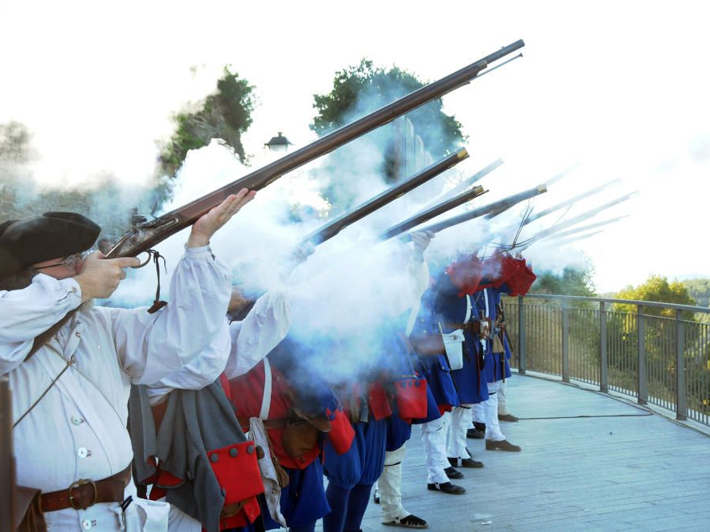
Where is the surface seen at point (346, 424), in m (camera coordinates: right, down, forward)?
(-0.04, 0.78, 3.64)

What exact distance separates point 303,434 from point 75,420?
1.46 metres

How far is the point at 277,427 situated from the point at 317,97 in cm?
598

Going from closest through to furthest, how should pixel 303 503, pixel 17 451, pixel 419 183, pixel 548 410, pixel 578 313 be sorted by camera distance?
pixel 17 451, pixel 303 503, pixel 419 183, pixel 548 410, pixel 578 313

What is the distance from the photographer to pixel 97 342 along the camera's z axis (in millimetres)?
2246

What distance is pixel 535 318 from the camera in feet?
37.8

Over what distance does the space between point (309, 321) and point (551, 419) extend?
510 centimetres

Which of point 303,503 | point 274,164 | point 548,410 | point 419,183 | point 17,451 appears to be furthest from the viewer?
point 548,410

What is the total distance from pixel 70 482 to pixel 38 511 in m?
0.10

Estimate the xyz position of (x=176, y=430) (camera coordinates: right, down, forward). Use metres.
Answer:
(-0.67, 0.62, 2.81)

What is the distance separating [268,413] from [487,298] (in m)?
4.16

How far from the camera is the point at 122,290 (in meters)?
3.43

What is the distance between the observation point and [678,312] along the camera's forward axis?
819cm

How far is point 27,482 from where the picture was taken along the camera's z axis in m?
1.98

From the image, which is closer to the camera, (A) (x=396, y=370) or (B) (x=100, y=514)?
(B) (x=100, y=514)

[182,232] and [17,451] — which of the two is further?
[182,232]

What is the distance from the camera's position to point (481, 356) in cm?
650

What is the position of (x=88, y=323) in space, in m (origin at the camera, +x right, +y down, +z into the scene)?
(-0.81, 0.18, 2.27)

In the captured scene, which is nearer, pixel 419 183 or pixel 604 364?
pixel 419 183

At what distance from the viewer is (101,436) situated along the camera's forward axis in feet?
6.80

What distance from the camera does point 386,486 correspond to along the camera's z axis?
192 inches

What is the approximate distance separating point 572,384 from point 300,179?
7.02 metres

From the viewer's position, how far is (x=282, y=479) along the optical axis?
3.20 meters
